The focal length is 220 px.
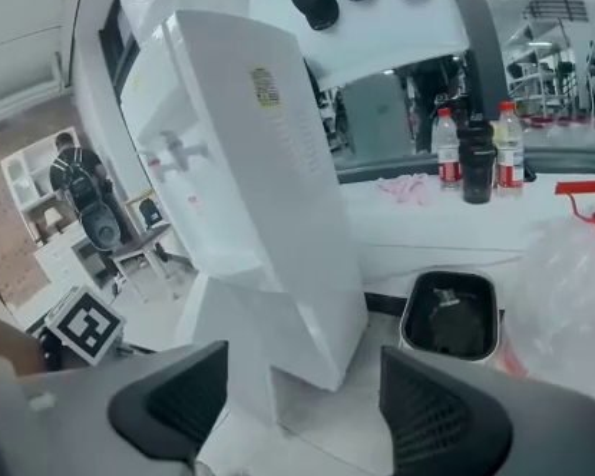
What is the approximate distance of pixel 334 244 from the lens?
0.489 meters

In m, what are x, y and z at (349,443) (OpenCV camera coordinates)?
(0.121, 0.496, 0.392)

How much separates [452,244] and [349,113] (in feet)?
2.221

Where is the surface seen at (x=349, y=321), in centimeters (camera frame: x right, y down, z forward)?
(14.2, 23.2, 56.4)

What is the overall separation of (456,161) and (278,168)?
0.481 meters

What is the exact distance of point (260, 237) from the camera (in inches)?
12.39

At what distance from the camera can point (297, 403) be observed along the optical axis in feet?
1.734

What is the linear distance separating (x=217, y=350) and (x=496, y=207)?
610 millimetres

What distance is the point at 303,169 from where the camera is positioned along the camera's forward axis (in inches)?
15.45

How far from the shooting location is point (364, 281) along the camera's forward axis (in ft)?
2.245

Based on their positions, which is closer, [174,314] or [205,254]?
[205,254]

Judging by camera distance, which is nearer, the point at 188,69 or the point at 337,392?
the point at 188,69

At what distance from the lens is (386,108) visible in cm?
74.6

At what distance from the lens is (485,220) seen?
40.5cm

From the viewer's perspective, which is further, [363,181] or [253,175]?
[363,181]

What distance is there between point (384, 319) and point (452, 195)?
17.82 inches

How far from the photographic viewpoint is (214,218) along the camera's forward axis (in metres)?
0.410
